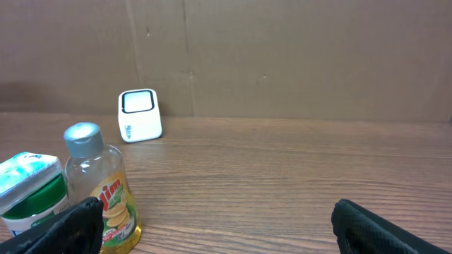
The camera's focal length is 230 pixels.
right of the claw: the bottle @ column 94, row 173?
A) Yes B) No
B
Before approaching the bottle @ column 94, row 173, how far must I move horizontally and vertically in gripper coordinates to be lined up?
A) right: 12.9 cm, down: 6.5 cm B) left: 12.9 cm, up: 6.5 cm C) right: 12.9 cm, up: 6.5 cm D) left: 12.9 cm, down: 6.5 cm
D
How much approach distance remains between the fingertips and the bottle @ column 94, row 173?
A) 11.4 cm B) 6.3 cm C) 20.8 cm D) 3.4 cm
A
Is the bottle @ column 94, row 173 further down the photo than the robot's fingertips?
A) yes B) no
B
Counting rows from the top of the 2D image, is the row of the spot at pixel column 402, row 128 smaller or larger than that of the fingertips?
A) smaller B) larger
A
